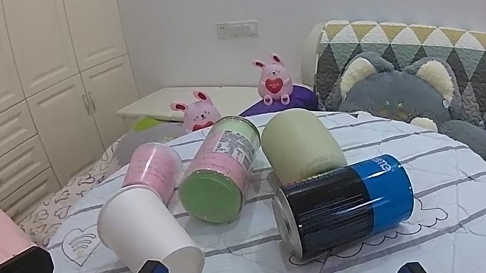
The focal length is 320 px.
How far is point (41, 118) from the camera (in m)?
1.457
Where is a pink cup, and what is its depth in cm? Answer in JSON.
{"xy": [154, 165], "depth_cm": 34.2}
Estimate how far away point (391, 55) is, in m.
0.963
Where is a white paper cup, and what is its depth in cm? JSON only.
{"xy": [136, 227], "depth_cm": 24.0}
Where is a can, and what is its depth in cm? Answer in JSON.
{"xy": [332, 210], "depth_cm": 24.4}
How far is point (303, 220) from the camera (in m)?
0.239
